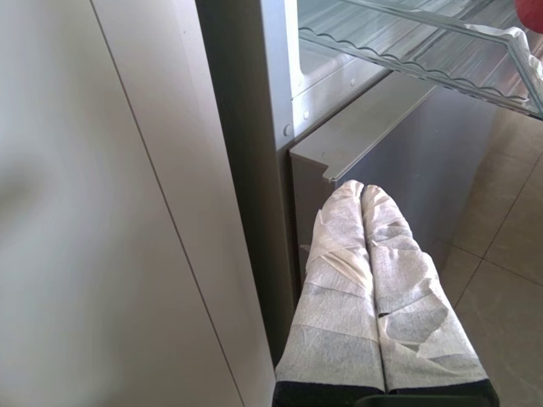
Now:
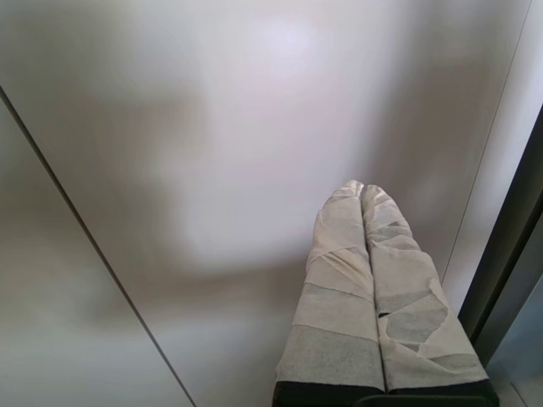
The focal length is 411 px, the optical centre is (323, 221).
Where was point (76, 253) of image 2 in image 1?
out of view
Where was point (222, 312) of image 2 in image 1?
out of view
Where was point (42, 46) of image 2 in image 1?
out of view
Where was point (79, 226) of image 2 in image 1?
out of view
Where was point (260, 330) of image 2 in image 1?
out of view
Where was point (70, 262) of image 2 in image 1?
out of view
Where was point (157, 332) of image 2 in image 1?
out of view
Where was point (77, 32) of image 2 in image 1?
out of view
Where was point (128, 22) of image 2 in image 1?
out of view
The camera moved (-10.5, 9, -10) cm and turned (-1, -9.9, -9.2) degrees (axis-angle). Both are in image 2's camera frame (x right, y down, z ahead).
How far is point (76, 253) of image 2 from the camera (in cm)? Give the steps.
Same point in image 1: out of view, so can't triangulate
Estimated depth ≈ 41.5 cm
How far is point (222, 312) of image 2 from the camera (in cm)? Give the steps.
Same point in image 1: out of view, so can't triangulate
Estimated depth ≈ 56.4 cm
